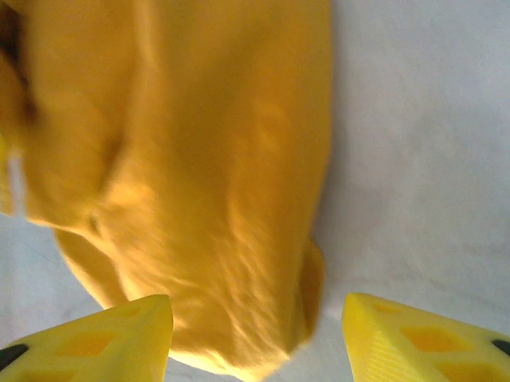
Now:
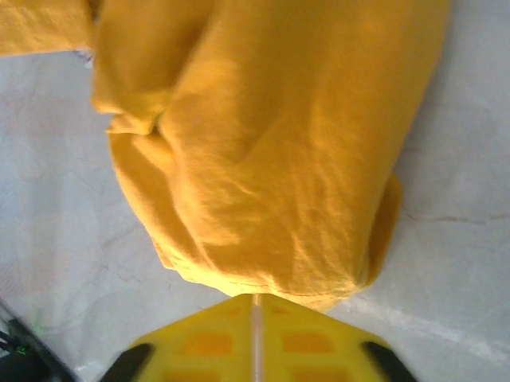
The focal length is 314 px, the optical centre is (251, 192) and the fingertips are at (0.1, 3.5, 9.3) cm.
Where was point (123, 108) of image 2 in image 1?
[58, 220]
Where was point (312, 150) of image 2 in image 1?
[235, 242]
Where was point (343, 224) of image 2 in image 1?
[269, 307]
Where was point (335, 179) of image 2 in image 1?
[257, 269]
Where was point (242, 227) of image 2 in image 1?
[185, 312]
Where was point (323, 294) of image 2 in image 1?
[262, 365]
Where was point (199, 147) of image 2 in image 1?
[133, 252]
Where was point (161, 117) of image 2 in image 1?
[96, 219]
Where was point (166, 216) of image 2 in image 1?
[116, 296]
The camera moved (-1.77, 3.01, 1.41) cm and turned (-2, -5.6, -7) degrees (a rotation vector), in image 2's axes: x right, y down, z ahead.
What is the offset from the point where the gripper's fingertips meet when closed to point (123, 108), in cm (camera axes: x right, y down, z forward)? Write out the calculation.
Match in image 1: (58, 220)
Lens distortion: small
With the camera's turn undone = (58, 220) rotated by (2, 5.6, 7) degrees = (97, 187)
Parallax in y = 187 − 108 = 79 px
Pixels from centre = 187 − 192 = -5 px
Depth = (focal length × move down − pixels from centre × move ahead) ÷ parallax = (314 × 3.01 − (-5) × 1.41) ÷ 79 = (945.14 − (-7.05)) ÷ 79 = 952.19 ÷ 79 = 12.1 cm
Right of the camera = (x − centre x) × depth ÷ focal length = (123 − 251) × 12.1 ÷ 314 = -4.9 cm
Down from the camera = (y − centre y) × depth ÷ focal length = (108 − 192) × 12.1 ÷ 314 = -3.2 cm
From the fingertips = (right, down, depth) − fingertips = (-4.9, -3.2, 12.1) − (0.1, 3.5, 9.3) = (-5.0, -6.7, 2.8) cm
Between the fingers? no
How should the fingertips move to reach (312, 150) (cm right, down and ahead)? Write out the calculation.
Match in image 1: (235, 242)
Lens distortion: small
With the camera's turn undone = (235, 242) rotated by (2, 5.6, 7) degrees = (260, 230)
Parallax in y = 230 − 150 = 80 px
Pixels from centre = 230 − 192 = 38 px
Depth = (focal length × move down − pixels from centre × move ahead) ÷ parallax = (314 × 3.01 − 38 × 1.41) ÷ 80 = (945.14 − 53.58) ÷ 80 = 891.56 ÷ 80 = 11.1 cm
Right of the camera = (x − centre x) × depth ÷ focal length = (312 − 251) × 11.1 ÷ 314 = 2.2 cm
Down from the camera = (y − centre y) × depth ÷ focal length = (150 − 192) × 11.1 ÷ 314 = -1.5 cm
From the fingertips = (right, down, depth) − fingertips = (2.2, -1.5, 11.1) − (0.1, 3.5, 9.3) = (2.1, -5.0, 1.8) cm
Between the fingers? no
